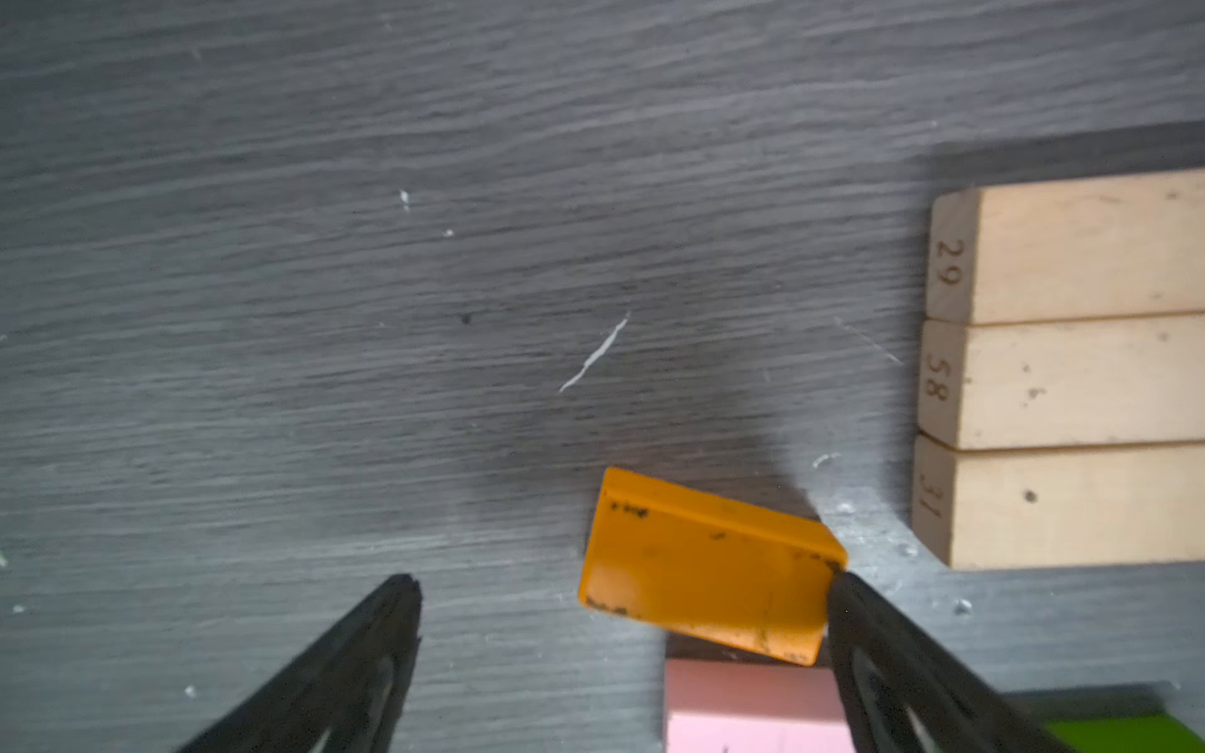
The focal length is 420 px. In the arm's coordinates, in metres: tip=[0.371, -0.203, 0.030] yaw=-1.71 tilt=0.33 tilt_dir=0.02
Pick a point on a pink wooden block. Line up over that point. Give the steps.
Pink wooden block: pixel (734, 707)
Where the gripper would land: (613, 599)
Error right in the image ≈ 0.029 m
Error up in the image ≈ -0.030 m
Image right, in the arm's axes = (cos(yaw), sin(yaw)) = (cos(-1.71), sin(-1.71)) = (-0.139, -0.990)
Image up, in the arm's axes = (-sin(yaw), cos(yaw)) = (0.990, -0.139)
Move = error right × image right + error up × image up = 0.029 × (-0.139, -0.990) + (-0.030) × (0.990, -0.139) = (-0.034, -0.025) m
Target = tip + move = (0.371, -0.203) + (-0.034, -0.025) = (0.337, -0.228) m
Distance to move = √((-0.034)² + (-0.025)²) = 0.042 m
Lined up before moving (within 0.02 m)? 0.042 ≥ 0.02, so no
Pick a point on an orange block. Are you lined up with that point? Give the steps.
Orange block: pixel (717, 568)
Where the gripper would land: (613, 599)
Error right in the image ≈ 0.023 m
Error up in the image ≈ 0.007 m
Image right, in the arm's axes = (cos(yaw), sin(yaw)) = (cos(-1.71), sin(-1.71)) = (-0.139, -0.990)
Image up, in the arm's axes = (-sin(yaw), cos(yaw)) = (0.990, -0.139)
Move = error right × image right + error up × image up = 0.023 × (-0.139, -0.990) + 0.007 × (0.990, -0.139) = (0.004, -0.024) m
Target = tip + move = (0.371, -0.203) + (0.004, -0.024) = (0.375, -0.227) m
Distance to move = √(0.004² + (-0.024)²) = 0.024 m
Lined up (within 0.02 m)? 0.024 ≥ 0.02, so no
